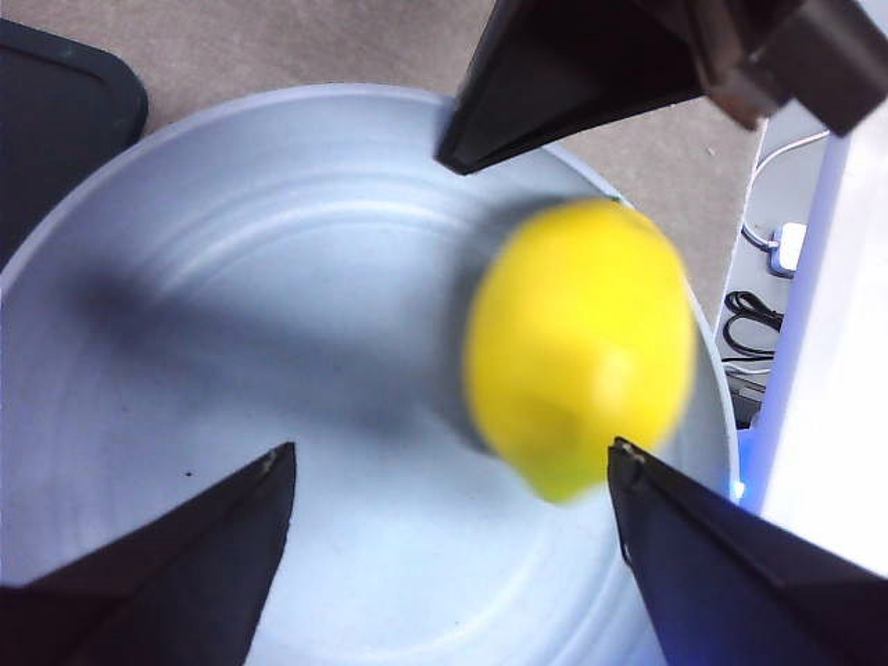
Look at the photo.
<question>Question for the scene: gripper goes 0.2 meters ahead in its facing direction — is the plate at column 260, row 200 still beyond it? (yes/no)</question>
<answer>no</answer>
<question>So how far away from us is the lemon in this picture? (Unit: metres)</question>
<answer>about 0.183 meters</answer>
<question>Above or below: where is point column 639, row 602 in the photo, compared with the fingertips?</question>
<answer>below</answer>
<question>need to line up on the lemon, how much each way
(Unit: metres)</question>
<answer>0.035 meters right / 0.001 meters up</answer>
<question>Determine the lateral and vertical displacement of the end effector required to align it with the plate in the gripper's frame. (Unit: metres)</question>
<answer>0.060 meters left / 0.042 meters up</answer>
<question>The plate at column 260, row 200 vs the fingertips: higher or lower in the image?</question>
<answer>higher</answer>
